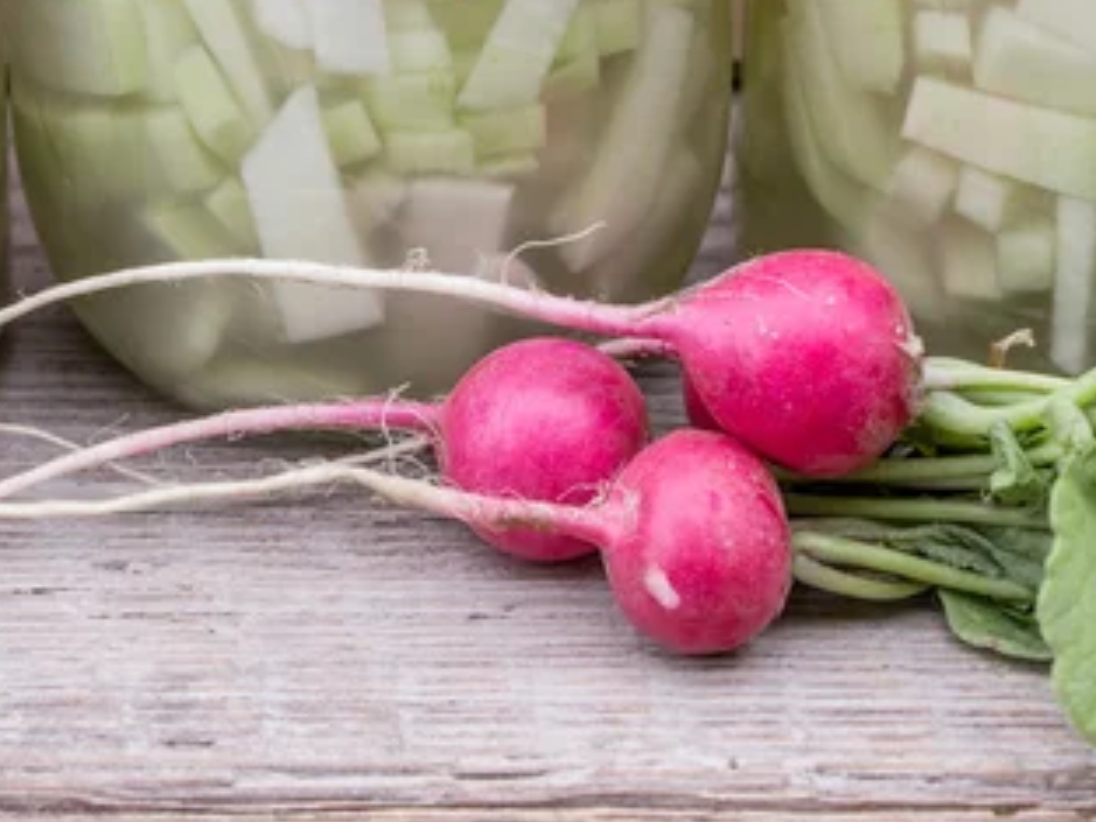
Input: Tell me if the red radish at pixel (796, 358) would slide into a 50 mm opening without touching the sides. Write 1 for yes and 0 for no.
Output: 1
Input: What's the z-distance of the red radish at pixel (796, 358) from the camera? No need to be exact.
Output: 433 mm.
